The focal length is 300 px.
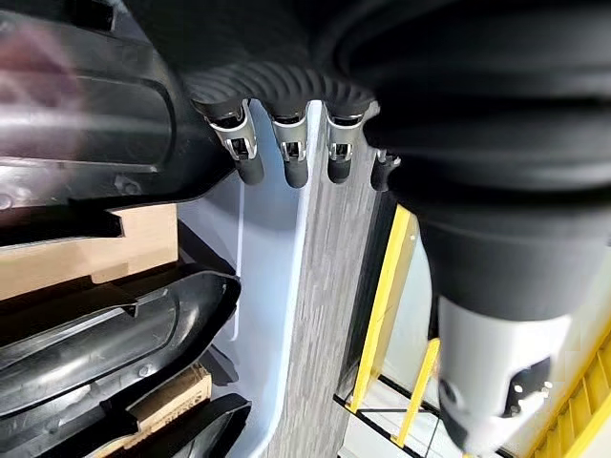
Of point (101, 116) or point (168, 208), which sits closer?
point (101, 116)

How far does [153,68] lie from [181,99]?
0.034 metres

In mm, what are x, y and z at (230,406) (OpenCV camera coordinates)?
(-109, 214, 400)

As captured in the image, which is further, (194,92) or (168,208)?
(168,208)

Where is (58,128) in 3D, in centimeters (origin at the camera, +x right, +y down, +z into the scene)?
(-19.4, -9.1, 22.9)

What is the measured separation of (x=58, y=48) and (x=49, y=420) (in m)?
0.320

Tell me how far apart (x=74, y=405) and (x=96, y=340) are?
66mm

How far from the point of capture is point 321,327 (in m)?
1.344

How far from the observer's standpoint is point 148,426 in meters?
0.325

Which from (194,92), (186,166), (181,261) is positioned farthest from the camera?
(181,261)

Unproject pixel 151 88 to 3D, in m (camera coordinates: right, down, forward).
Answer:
(-0.148, -0.146, 0.276)

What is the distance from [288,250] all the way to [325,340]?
1128mm

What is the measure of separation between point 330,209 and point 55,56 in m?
0.923

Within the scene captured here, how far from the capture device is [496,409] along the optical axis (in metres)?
0.063

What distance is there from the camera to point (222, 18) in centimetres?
6.3

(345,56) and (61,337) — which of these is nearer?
(345,56)

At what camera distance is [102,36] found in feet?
0.774

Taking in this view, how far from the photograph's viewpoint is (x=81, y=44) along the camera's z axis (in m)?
0.226

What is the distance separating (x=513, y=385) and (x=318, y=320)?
1.284m

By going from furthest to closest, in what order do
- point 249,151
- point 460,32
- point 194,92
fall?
point 249,151 → point 194,92 → point 460,32

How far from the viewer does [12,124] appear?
0.673 feet

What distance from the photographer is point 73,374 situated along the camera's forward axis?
0.958ft

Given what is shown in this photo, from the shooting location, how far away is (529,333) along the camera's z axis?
55 millimetres
